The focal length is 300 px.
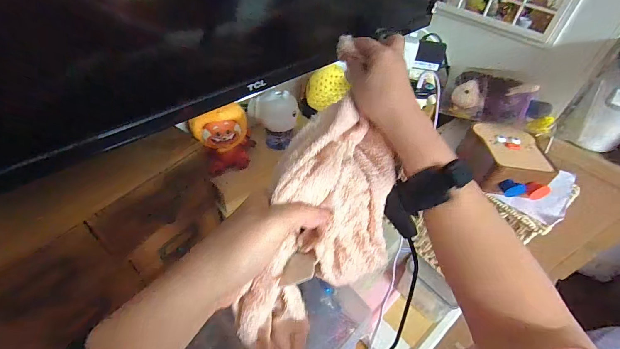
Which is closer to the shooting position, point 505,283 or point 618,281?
point 505,283

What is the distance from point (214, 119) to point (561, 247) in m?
0.668

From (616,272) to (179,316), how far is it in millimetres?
2196

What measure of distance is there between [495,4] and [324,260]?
53.5 cm

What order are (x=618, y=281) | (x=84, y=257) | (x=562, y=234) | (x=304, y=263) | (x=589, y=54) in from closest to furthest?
(x=304, y=263) < (x=84, y=257) < (x=589, y=54) < (x=562, y=234) < (x=618, y=281)

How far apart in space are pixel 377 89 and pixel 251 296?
231 millimetres

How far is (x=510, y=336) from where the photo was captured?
25.7 cm

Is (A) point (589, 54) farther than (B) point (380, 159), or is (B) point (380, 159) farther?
(A) point (589, 54)

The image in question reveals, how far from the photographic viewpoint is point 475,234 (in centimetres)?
27.1

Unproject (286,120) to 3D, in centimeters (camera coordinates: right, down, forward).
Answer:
(-3.5, -7.8, 44.3)

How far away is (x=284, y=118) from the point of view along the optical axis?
441 millimetres

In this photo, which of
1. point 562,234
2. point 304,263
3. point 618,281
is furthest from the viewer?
point 618,281

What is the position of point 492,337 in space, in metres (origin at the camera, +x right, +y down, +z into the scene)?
(0.162, 0.144, 0.269)

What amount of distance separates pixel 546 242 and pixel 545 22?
1.339 ft

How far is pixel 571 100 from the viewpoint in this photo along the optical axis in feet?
1.571

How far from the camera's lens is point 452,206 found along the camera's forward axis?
0.930 feet

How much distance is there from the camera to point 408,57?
0.487 m

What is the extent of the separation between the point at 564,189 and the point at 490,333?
1.101ft

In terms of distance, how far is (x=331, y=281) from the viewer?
27.1 centimetres

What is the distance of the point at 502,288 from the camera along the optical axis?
10.17 inches

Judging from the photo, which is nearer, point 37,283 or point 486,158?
point 37,283

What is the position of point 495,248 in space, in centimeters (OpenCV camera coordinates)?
(16.0, 6.3, 26.2)

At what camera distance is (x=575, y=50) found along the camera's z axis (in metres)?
0.442
